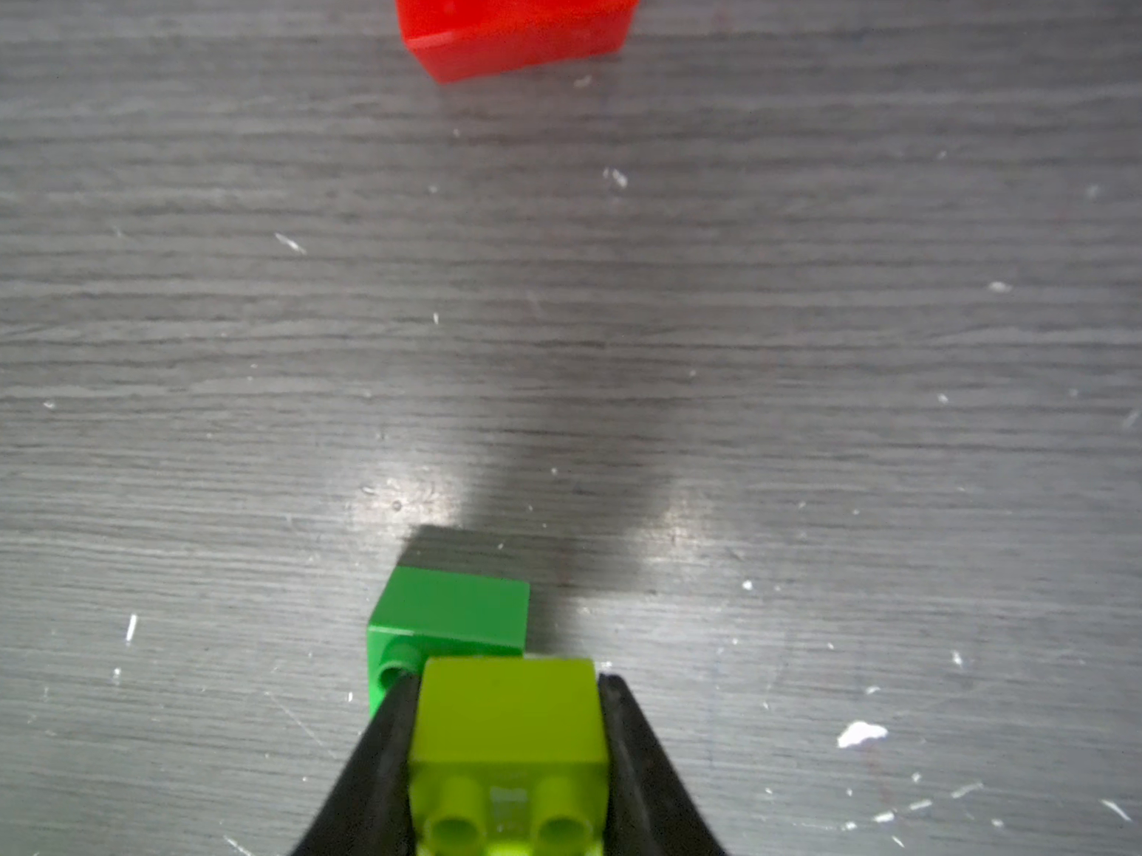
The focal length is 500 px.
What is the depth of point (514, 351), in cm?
9.7
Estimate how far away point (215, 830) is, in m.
0.152
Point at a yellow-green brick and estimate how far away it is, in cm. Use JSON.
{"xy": [507, 718], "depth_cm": 7.9}
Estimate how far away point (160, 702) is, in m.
0.137
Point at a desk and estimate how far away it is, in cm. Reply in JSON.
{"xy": [145, 352], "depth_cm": 10.4}
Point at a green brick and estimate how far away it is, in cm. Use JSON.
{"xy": [451, 611], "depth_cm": 10.3}
